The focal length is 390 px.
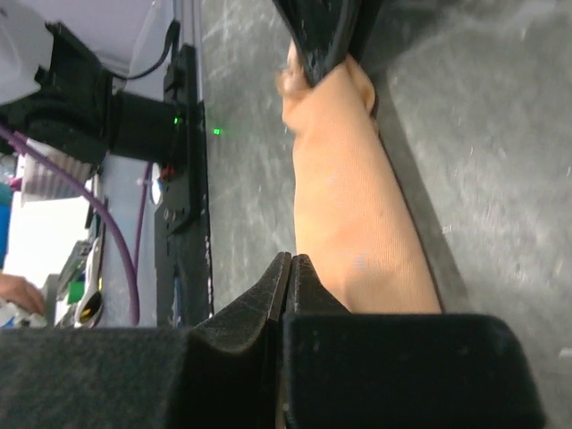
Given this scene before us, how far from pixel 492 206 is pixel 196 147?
0.290 m

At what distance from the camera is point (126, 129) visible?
351mm

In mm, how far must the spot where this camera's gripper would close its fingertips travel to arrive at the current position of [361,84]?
91

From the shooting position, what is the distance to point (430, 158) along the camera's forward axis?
6.24 inches

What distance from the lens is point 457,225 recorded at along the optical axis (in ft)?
0.477

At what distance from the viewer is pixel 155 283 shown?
416mm

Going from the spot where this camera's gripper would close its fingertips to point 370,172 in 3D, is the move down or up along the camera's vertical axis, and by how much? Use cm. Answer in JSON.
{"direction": "up", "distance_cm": 3.6}

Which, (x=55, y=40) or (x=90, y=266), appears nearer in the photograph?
(x=55, y=40)

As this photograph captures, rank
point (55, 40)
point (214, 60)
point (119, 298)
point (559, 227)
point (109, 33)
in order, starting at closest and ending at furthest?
point (559, 227) → point (55, 40) → point (214, 60) → point (119, 298) → point (109, 33)

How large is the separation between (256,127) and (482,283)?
0.654 feet

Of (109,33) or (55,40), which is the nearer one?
(55,40)

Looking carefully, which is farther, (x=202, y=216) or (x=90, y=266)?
(x=90, y=266)

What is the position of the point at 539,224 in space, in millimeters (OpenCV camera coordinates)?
(83, 3, 121)

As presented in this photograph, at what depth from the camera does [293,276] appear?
0.116 meters

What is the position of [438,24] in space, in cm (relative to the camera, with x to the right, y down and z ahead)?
(6.6, -8.2, 16.3)

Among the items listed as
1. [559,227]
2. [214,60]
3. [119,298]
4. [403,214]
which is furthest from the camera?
[119,298]

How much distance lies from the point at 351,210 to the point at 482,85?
0.069m

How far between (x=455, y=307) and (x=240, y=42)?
0.277 m

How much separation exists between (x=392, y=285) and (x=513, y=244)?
4.3 cm

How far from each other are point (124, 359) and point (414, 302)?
0.120 meters

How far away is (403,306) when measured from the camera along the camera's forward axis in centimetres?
13.6

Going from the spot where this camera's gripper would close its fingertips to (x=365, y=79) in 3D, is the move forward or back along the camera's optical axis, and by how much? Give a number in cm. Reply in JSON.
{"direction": "forward", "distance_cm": 3.2}

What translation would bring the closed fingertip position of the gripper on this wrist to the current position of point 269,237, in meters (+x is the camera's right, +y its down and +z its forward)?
(-0.014, -0.003, 0.105)

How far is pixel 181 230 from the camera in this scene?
36.9cm

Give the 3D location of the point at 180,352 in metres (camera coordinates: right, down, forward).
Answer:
(-0.009, 0.012, 0.034)

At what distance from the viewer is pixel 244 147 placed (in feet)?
0.978

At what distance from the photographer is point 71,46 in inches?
12.25
